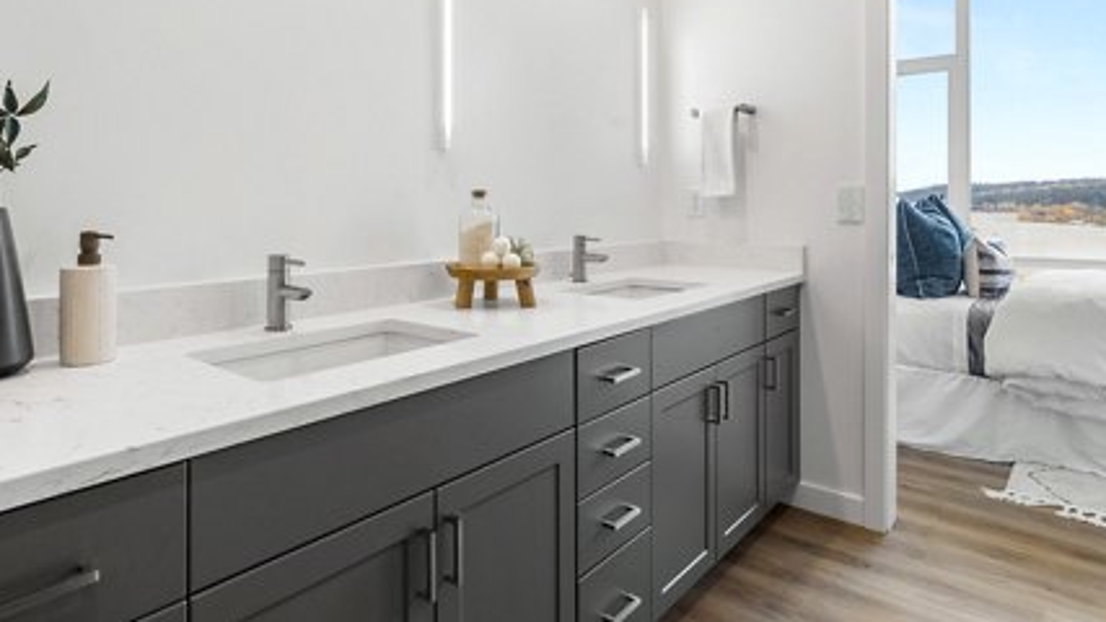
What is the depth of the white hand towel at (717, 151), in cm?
269.3
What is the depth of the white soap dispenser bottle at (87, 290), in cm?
115.3
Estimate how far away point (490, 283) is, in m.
1.787
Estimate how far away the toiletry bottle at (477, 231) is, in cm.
186.8
